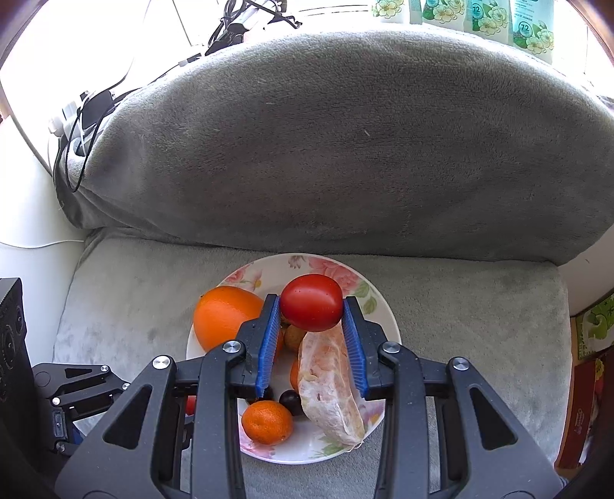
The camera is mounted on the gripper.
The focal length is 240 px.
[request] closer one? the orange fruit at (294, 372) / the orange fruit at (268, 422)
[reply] orange fruit at (268, 422)
